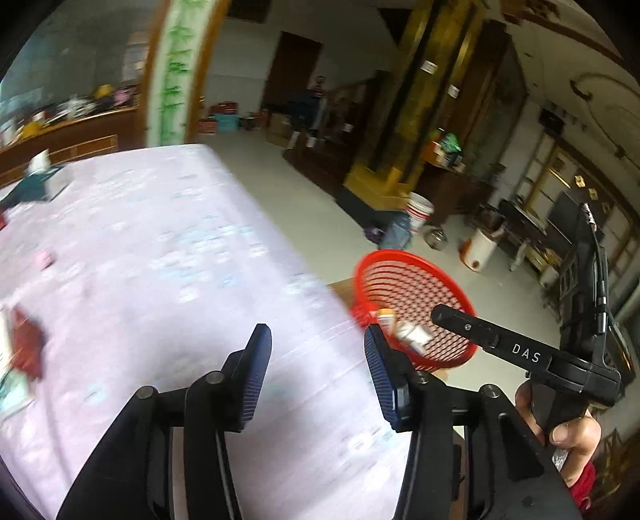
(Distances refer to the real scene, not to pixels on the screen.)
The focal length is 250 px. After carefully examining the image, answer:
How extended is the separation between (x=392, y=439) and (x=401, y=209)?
7.483 feet

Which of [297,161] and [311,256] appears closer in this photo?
[311,256]

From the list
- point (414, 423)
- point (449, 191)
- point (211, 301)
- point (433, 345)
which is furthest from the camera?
point (449, 191)

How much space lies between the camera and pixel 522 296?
7.488 feet

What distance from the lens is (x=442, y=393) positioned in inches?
2.58

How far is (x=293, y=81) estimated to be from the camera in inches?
149.02

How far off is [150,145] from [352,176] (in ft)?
5.516

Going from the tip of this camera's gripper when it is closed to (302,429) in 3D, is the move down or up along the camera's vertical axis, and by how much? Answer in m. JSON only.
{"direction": "down", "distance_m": 0.100}

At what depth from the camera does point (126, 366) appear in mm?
159

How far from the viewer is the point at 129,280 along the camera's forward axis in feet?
0.745

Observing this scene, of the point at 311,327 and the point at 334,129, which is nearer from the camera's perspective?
the point at 311,327

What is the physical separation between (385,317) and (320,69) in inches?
209.58

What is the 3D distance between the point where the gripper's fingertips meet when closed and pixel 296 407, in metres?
0.104

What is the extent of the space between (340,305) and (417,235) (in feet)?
7.826

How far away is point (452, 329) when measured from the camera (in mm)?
168

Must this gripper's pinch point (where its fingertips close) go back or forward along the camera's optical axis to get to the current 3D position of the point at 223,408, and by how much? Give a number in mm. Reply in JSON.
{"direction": "back", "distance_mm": 65}

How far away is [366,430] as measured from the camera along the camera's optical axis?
0.583ft

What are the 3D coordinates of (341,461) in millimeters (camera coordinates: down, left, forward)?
(158, -18, 153)

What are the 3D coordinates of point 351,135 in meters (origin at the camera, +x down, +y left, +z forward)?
(-1.752, -0.431, 2.943)

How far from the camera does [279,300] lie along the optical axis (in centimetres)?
27.1

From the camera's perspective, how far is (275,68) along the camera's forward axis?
3.406 meters

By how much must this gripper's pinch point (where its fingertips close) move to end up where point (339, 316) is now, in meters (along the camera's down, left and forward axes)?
(0.022, -0.024, 0.146)

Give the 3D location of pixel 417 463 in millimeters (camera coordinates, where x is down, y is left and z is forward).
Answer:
(48, -24, 42)

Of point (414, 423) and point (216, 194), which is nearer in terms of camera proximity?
point (414, 423)

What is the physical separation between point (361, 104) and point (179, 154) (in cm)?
315.4

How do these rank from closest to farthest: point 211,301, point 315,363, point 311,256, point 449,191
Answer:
point 315,363, point 211,301, point 311,256, point 449,191

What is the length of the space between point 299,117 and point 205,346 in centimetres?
334.2
